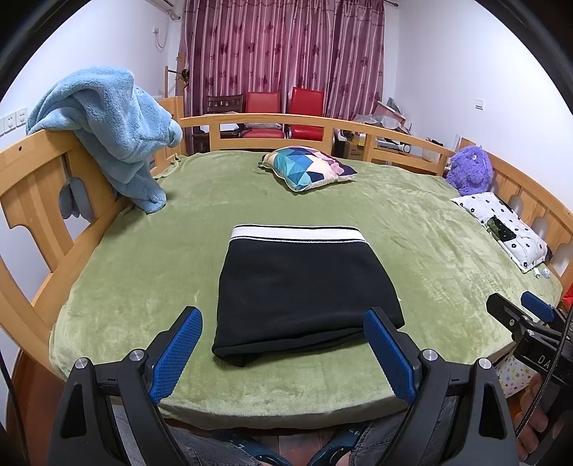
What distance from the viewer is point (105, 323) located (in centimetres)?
31.1

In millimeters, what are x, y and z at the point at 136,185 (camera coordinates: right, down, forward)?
(-493, -214, 602)

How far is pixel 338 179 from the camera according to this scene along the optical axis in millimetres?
904

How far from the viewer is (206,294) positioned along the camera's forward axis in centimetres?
41.8

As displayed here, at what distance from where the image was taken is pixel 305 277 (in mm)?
405

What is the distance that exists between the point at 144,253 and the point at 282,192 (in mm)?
526

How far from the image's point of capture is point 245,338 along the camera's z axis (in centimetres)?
29.4

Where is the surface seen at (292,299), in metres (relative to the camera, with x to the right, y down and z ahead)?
(0.016, 0.084, 0.368)

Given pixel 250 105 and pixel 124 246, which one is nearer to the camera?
pixel 124 246

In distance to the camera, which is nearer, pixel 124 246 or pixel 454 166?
pixel 124 246

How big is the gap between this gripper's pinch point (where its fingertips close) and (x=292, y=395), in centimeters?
23.7

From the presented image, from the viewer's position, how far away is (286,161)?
2.831ft

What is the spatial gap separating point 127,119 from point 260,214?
495 millimetres

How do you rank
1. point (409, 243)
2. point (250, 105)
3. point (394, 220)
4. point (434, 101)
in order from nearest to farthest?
point (409, 243) → point (394, 220) → point (434, 101) → point (250, 105)

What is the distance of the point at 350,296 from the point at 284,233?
0.195m

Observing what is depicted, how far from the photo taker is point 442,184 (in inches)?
46.90

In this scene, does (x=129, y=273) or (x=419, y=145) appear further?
(x=419, y=145)

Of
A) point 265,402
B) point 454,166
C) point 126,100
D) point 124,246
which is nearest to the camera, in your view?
point 265,402

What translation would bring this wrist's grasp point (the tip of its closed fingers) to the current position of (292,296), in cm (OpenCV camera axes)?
(1.6, 4.5, 24.2)

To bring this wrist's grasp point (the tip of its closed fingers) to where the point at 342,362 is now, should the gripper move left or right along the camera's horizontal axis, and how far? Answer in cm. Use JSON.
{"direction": "right", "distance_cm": 9.8}

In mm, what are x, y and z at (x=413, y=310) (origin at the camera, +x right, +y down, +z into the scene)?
(286, 133, 410)

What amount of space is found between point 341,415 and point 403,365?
31.3cm

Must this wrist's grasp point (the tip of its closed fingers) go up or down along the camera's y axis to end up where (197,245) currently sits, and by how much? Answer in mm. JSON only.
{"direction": "up", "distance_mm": 46}

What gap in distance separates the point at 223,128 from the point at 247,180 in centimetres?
125.6

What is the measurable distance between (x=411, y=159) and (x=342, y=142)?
871mm

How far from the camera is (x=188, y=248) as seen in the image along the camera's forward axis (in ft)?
1.734

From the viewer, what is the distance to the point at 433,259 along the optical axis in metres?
0.556
